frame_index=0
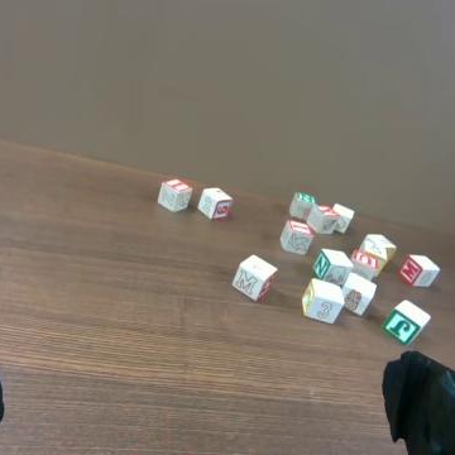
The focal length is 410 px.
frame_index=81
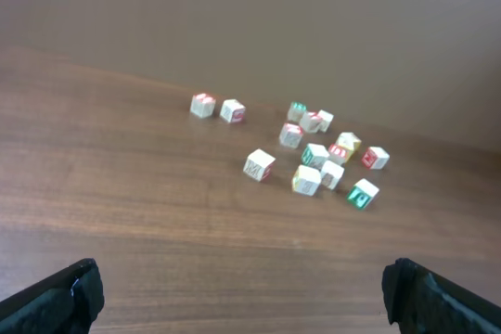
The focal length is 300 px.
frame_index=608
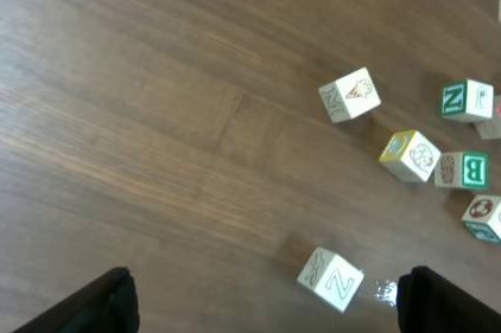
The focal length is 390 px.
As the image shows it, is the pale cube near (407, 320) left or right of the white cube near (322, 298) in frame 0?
right

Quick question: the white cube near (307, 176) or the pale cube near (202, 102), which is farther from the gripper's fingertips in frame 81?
the pale cube

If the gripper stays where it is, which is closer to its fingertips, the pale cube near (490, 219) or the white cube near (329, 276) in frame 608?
the white cube

